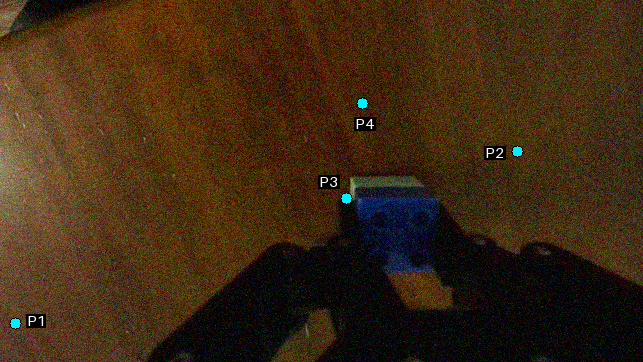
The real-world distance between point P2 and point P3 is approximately 9.0 cm.
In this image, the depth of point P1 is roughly 20.3 cm.
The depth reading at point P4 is 17.9 cm.
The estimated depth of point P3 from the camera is 19.1 cm.
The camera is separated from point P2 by 18.8 cm.
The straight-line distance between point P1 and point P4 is 22.2 cm.
